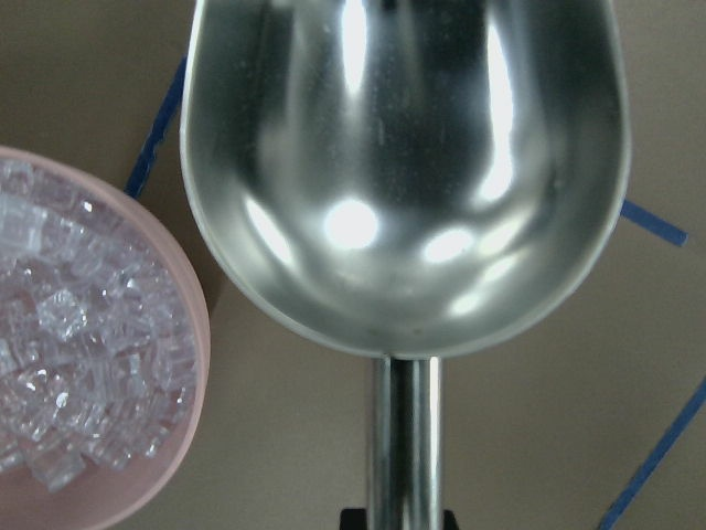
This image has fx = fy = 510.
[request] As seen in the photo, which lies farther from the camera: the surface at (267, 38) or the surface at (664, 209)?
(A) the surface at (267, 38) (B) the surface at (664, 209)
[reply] B
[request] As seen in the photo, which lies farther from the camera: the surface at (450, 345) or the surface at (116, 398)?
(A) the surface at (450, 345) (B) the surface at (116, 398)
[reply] B
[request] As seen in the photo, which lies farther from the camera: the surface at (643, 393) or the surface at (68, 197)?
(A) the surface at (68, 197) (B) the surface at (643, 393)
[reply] B
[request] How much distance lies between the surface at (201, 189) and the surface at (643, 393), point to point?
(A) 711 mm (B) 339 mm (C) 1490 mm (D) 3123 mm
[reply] B
